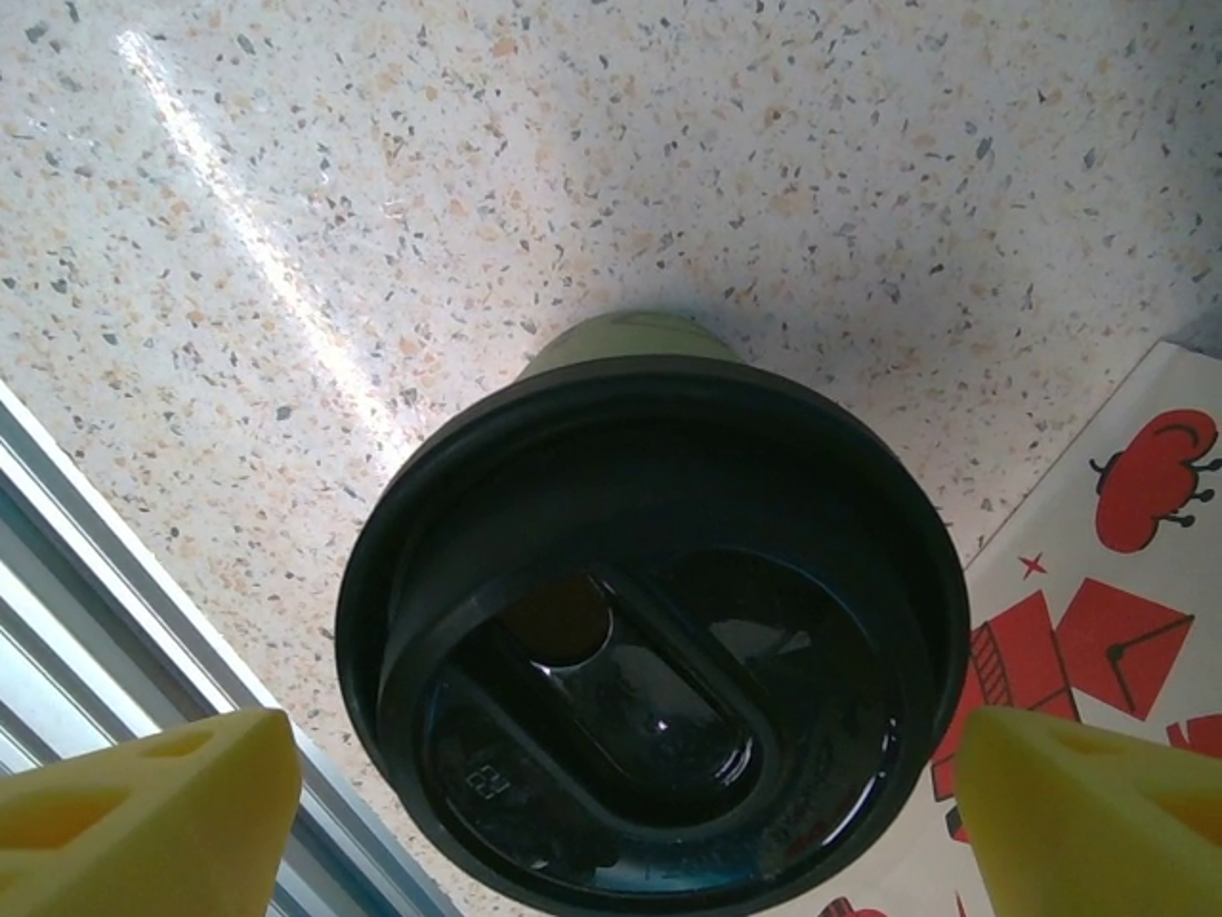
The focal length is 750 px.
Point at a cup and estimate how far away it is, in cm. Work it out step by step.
Position in the image: (650, 633)
Edge pixels: (387, 488), (912, 788)
Span in the image = sqrt((912 - 387)^2 + (788 - 488)^2) = 605 px
Physical span: about 7.9 cm
Distance from the camera = focal length * physical span / span in the image = 750 * 7.9 / 605 = 9.8 cm
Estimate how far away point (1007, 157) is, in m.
0.179
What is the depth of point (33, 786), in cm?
7.1
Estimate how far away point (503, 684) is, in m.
0.093
